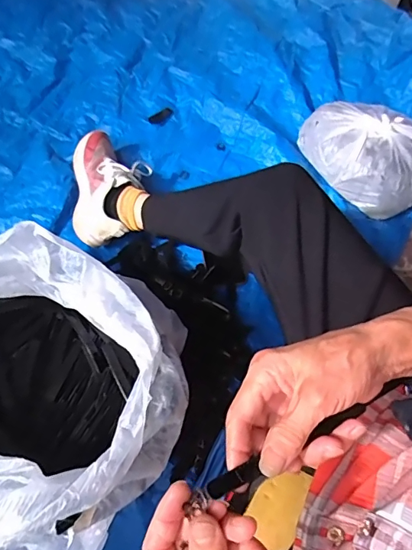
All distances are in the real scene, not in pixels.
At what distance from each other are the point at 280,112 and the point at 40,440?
34.29 inches

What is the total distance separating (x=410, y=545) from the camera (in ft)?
0.894

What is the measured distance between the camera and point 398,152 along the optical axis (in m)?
0.891

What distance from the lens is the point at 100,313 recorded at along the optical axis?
0.465m

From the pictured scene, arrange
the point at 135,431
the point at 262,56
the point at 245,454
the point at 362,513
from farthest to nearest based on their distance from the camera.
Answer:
1. the point at 262,56
2. the point at 135,431
3. the point at 362,513
4. the point at 245,454

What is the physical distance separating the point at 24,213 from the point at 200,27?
2.152 feet

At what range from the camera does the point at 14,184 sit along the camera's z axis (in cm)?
93.5

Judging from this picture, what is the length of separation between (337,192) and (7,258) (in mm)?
674

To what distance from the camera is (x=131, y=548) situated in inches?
27.25

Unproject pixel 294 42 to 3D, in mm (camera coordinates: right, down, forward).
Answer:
(215, -565, 1110)

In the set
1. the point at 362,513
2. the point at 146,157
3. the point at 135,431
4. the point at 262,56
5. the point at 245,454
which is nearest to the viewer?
the point at 245,454

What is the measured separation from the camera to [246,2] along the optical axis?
1142 mm

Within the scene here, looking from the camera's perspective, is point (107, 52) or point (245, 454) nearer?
point (245, 454)

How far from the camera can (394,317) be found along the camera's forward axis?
301mm

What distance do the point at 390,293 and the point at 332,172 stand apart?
1.486 ft

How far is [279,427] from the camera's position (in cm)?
27.9

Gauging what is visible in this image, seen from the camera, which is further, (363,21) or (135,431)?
(363,21)

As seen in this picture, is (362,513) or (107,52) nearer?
(362,513)

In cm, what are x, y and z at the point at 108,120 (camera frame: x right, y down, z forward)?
(-22.0, -34.6, 100.6)

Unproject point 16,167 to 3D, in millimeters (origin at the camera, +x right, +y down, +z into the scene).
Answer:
(-407, -229, 954)

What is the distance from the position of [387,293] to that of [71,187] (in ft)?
2.169

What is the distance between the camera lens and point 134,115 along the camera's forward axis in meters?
1.022

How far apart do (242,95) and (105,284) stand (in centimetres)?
73.7
